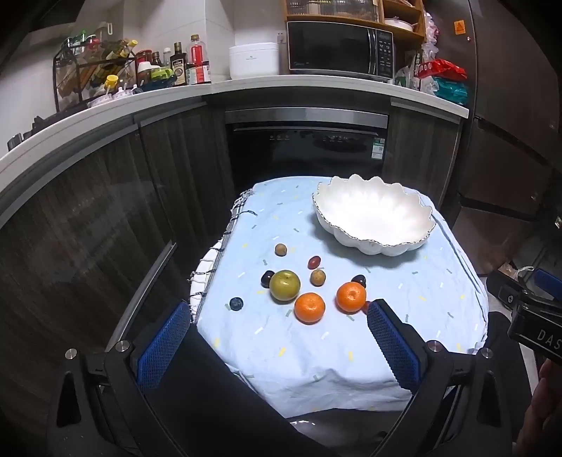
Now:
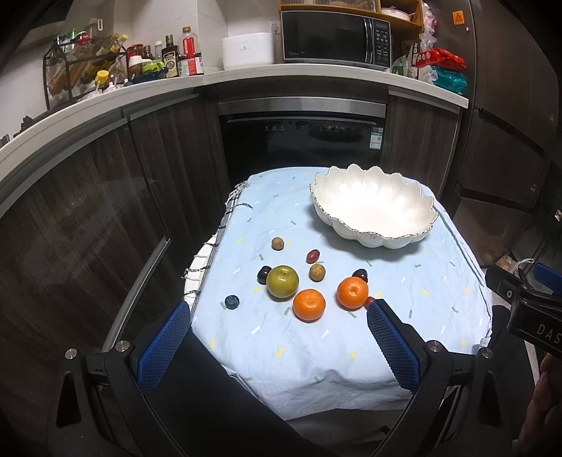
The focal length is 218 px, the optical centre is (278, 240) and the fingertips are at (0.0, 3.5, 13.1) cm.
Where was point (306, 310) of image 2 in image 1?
[307, 312]
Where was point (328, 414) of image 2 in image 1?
[326, 413]
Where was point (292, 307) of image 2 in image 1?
[294, 310]
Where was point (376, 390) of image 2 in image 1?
[373, 390]
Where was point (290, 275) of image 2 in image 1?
[292, 279]
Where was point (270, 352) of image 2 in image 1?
[273, 352]
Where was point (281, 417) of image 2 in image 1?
[281, 414]
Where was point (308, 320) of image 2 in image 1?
[309, 322]
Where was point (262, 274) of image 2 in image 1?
[265, 278]
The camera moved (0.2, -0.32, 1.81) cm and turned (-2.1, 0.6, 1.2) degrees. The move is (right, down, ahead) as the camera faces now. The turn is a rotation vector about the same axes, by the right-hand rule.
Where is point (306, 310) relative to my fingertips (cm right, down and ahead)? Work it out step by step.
In image 1: (307, 312)
Lens distortion: small
Without the rotation = (307, 312) rotated by (2.1, -0.6, -1.2) degrees = (306, 303)
Disparity in y = 303 - 310 = -7 px, too small to triangulate
Depth ~ 27.2 cm
Right of the camera ~ 3.7 cm
Down from the camera ~ 9.2 cm
Offset = (right, down, depth) - fingertips = (3.7, 9.2, 27.2) - (0.0, 3.5, 13.1) = (3.7, 5.7, 14.1) cm
If I closed now, would that point be between the fingertips? no
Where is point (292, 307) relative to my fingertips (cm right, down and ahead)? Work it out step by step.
In image 1: (294, 310)
Lens distortion: small
Without the rotation = (294, 310) rotated by (2.1, -0.6, -1.2) degrees = (293, 301)
Disparity in y = 301 - 307 = -6 px, too small to triangulate
Depth ~ 28.6 cm
Right of the camera ~ 2.0 cm
Down from the camera ~ 9.2 cm
Offset = (right, down, depth) - fingertips = (2.0, 9.2, 28.6) - (0.0, 3.5, 13.1) = (2.0, 5.7, 15.5) cm
If I closed now, would that point be between the fingertips? no
